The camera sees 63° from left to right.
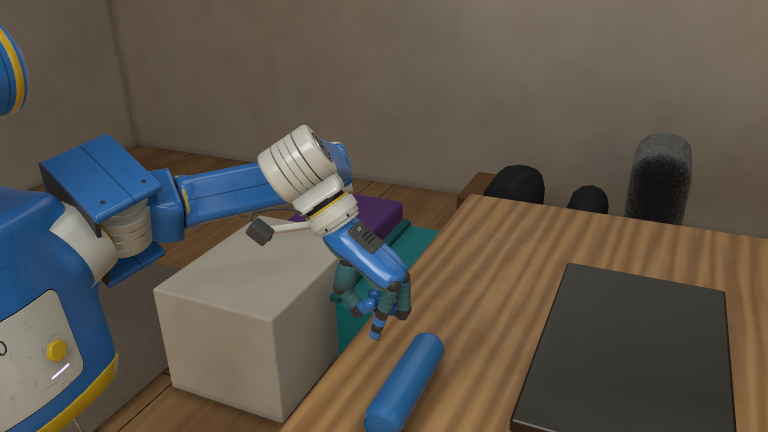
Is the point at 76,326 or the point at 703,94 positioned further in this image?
the point at 703,94

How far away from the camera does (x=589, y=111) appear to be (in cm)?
314.2

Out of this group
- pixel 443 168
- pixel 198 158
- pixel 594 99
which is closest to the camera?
pixel 594 99

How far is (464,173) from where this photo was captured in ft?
11.691

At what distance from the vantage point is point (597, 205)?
9.178ft

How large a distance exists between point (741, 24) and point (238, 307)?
8.018 feet

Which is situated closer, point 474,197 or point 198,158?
point 474,197

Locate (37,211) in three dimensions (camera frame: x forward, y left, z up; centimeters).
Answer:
(80.9, 45.0, 0.6)

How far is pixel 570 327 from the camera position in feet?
3.021

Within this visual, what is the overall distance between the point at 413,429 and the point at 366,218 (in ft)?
5.846

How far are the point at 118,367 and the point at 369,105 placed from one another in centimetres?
203.6

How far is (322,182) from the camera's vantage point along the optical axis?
0.720 metres

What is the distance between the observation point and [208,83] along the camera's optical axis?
13.325 feet

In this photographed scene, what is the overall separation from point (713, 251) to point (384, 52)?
238.4 cm

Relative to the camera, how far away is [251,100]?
3.974 metres

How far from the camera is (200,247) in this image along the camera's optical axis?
308.2 centimetres

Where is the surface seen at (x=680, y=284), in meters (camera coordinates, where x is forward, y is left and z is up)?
(1.023, -0.486, -0.112)

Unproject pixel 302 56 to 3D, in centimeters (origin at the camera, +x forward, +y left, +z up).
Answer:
(369.4, 48.3, 94.4)

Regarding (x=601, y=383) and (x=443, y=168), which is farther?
(x=443, y=168)

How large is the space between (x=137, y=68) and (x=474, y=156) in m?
2.416

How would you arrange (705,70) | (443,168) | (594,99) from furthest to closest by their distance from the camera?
(443,168)
(594,99)
(705,70)

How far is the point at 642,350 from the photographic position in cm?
86.9

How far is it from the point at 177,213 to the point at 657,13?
8.648 ft
